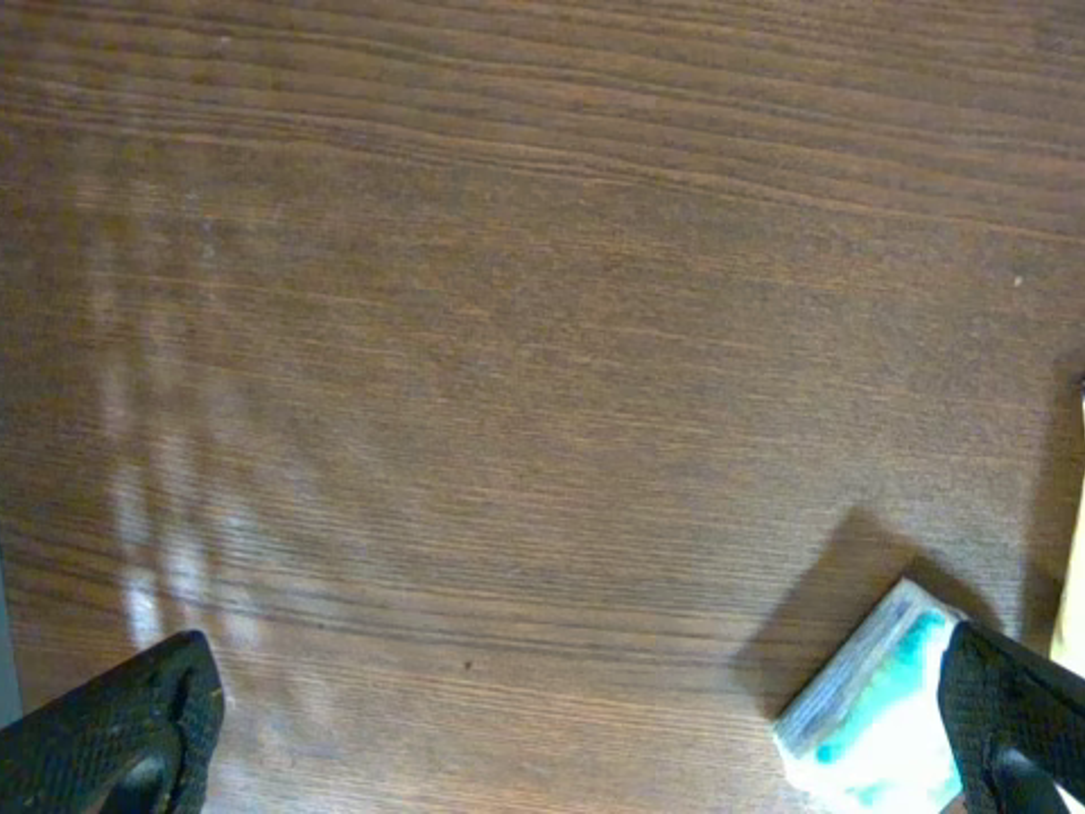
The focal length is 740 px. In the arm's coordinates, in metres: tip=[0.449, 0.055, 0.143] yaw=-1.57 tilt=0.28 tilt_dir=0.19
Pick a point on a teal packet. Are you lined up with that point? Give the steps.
Teal packet: pixel (880, 702)
Where the gripper would land: (608, 426)
Offset right in the picture ≈ 0.091 m
Offset up in the picture ≈ -0.086 m
Picture right, in the arm's axes = (cos(yaw), sin(yaw)) = (cos(-1.57), sin(-1.57)) = (0.001, -1.000)
Picture up, in the arm's axes = (-sin(yaw), cos(yaw)) = (1.000, 0.001)
Move = offset right × picture right + offset up × picture up = 0.091 × (0.001, -1.000) + (-0.086) × (1.000, 0.001) = (-0.086, -0.091) m
Goal = tip + move = (0.449, 0.055) + (-0.086, -0.091) = (0.363, -0.036) m
Length of the move = √((-0.086)² + (-0.091)²) = 0.125 m
Lined up (within 0.02 m)? 0.125 ≥ 0.02, so no
